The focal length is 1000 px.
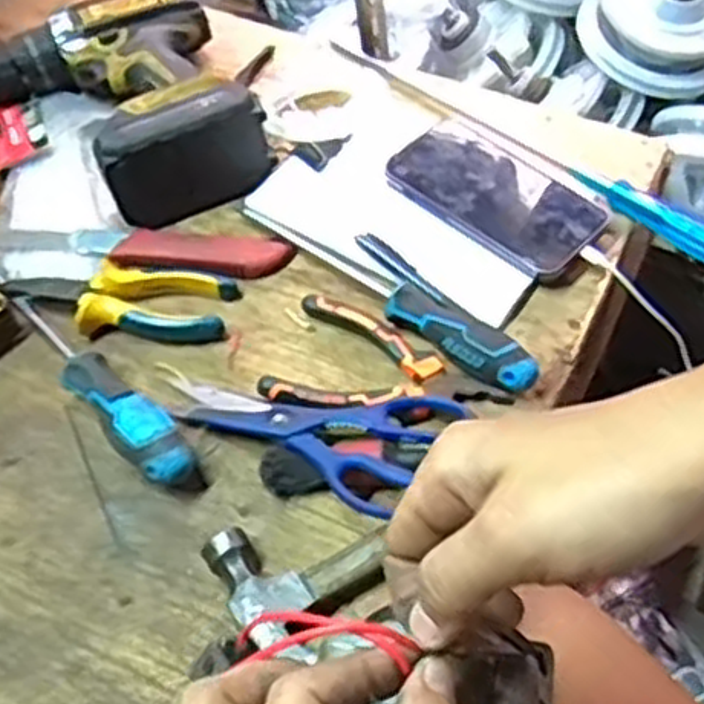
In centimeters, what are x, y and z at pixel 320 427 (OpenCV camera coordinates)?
(-1.6, 4.6, 62.0)

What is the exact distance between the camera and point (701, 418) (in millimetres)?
248

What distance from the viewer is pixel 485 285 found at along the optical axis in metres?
0.69

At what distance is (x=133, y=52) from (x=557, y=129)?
1.091ft

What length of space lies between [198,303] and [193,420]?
0.10 meters

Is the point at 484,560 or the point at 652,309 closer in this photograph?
the point at 484,560

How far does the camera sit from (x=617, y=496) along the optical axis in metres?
0.25

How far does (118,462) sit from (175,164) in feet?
0.68

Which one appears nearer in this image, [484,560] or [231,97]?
[484,560]

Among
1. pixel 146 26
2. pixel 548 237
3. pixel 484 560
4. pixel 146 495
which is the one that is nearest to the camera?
pixel 484 560

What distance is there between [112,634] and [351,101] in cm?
44.2

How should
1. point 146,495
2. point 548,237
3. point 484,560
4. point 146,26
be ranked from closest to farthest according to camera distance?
1. point 484,560
2. point 146,495
3. point 548,237
4. point 146,26

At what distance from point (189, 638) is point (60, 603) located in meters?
0.08

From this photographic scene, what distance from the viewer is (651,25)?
0.83 m

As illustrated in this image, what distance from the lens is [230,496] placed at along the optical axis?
0.62 meters

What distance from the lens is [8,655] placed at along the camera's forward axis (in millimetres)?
581

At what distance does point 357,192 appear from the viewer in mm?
751

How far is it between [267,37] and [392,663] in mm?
694

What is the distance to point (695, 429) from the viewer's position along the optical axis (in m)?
0.25

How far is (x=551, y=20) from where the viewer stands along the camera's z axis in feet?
3.06

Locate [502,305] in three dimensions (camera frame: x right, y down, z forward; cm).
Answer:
(10.5, -3.2, 68.1)

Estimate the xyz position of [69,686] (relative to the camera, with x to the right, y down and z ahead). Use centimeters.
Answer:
(-14.6, 17.8, 56.6)
